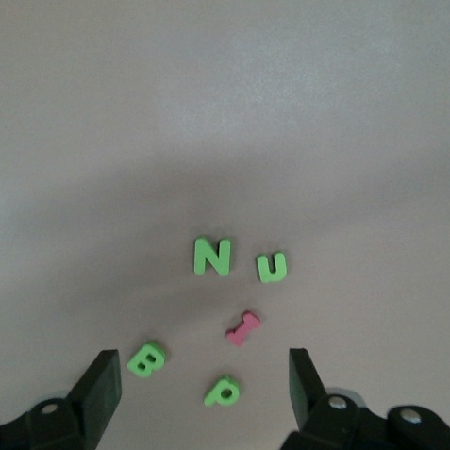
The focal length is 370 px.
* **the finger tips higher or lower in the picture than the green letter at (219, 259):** lower
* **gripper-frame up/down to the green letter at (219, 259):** 16 mm up
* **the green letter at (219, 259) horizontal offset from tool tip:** 5 mm to the right
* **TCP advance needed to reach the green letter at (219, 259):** 145 mm
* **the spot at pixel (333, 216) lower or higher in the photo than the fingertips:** higher
